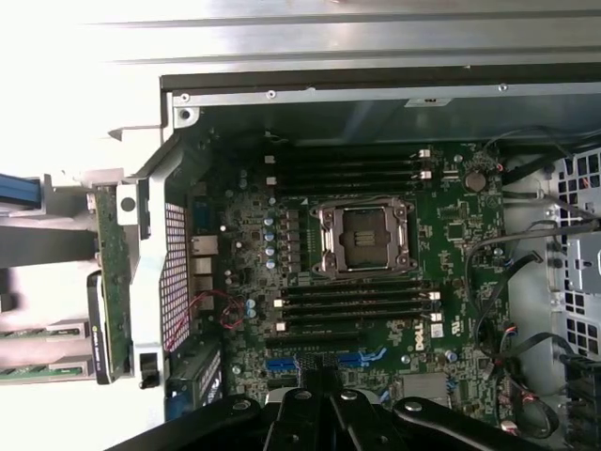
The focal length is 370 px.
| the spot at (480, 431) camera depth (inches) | 3.5 |
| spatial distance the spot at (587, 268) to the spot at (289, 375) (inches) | 11.4 |
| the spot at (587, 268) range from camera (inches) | 12.9 |
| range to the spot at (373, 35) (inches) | 15.2 |
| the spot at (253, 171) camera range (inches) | 14.2 |
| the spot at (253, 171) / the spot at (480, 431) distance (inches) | 12.0 |
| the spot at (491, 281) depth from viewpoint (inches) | 14.3 |
